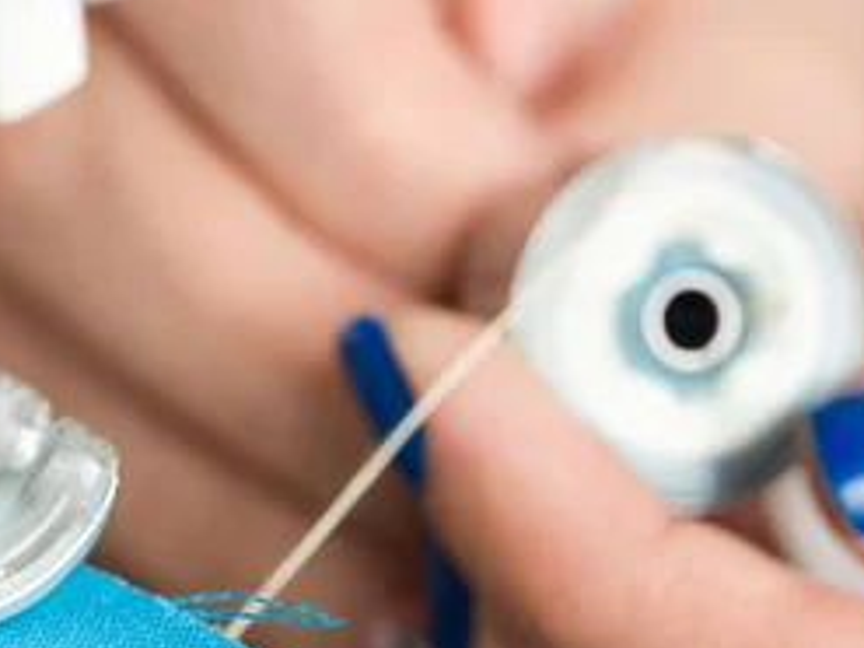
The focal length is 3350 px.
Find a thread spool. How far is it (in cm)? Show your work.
Pixel: (694, 313)
Edge pixels: (617, 152), (774, 478)
Apparent span = √((774 − 617)² + (478 − 152)²) = 362 px
True span ≈ 2.3 cm
Depth = focal length × true span / apparent span = 3350 × 2.3 / 362 = 21.3 cm
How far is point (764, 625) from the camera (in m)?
0.201
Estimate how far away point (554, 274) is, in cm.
21.1
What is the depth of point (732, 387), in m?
0.210
